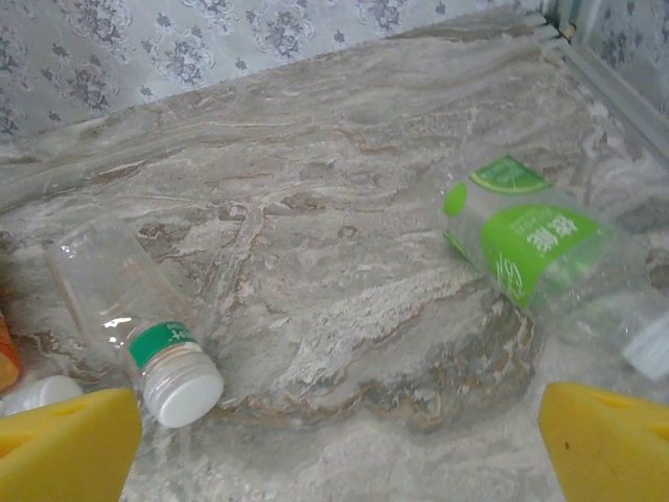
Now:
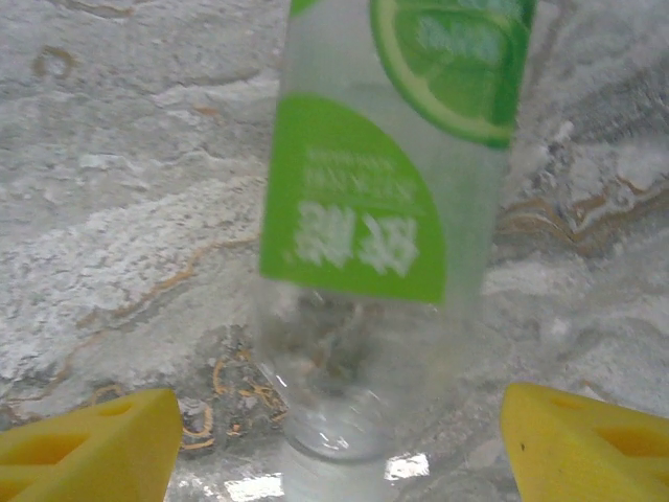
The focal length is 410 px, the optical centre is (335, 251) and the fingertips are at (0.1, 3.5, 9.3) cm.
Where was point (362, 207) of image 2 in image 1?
[542, 223]
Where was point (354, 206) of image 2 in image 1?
[540, 225]
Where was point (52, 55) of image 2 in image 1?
[347, 228]
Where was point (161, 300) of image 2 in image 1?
[402, 331]
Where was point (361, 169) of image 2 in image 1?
[529, 216]
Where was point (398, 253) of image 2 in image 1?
[568, 224]
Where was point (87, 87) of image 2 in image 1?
[363, 238]
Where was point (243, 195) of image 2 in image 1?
[445, 275]
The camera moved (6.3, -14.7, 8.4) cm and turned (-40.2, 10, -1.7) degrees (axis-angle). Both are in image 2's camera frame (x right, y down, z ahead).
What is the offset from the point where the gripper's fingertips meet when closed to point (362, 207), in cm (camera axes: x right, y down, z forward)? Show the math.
Same point in image 1: (542, 223)
Lens distortion: small
Corrected for the turn = (542, 223) rotated by (40.2, -10, 1.7) degrees = (518, -118)
Disparity in y = -118 - 207 = -325 px
Pixels from centre = -118 - 251 = -369 px
Depth = (focal length * move down - pixels from centre * move ahead) / disparity = (410 * (-14.7) - (-369) * 8.4) / (-325) = (-6027 - (-3099.6)) / (-325) = -2927.4 / (-325) = 9.0 cm
Right of the camera = (x - centre x) * depth / focal length = (362 - 335) * 9.0 / 410 = 0.6 cm
Down from the camera = (y - centre y) * depth / focal length = (207 - 251) * 9.0 / 410 = -1.0 cm
Offset = (right, down, depth) - fingertips = (0.6, -1.0, 9.0) - (0.1, 3.5, 9.3) = (0.5, -4.5, -0.3) cm
Is that point where the fingertips would close? no
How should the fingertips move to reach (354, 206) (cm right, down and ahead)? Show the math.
Same point in image 1: (540, 225)
Lens distortion: small
Corrected for the turn = (540, 225) rotated by (40.2, -10, 1.7) degrees = (515, -115)
Disparity in y = -115 - 206 = -321 px
Pixels from centre = -115 - 251 = -366 px
Depth = (focal length * move down - pixels from centre * move ahead) / disparity = (410 * (-14.7) - (-366) * 8.4) / (-321) = (-6027 - (-3074.4)) / (-321) = -2952.6 / (-321) = 9.2 cm
Right of the camera = (x - centre x) * depth / focal length = (354 - 335) * 9.2 / 410 = 0.4 cm
Down from the camera = (y - centre y) * depth / focal length = (206 - 251) * 9.2 / 410 = -1.0 cm
Offset = (right, down, depth) - fingertips = (0.4, -1.0, 9.2) - (0.1, 3.5, 9.3) = (0.3, -4.5, -0.1) cm
Is that point where the fingertips would close? no
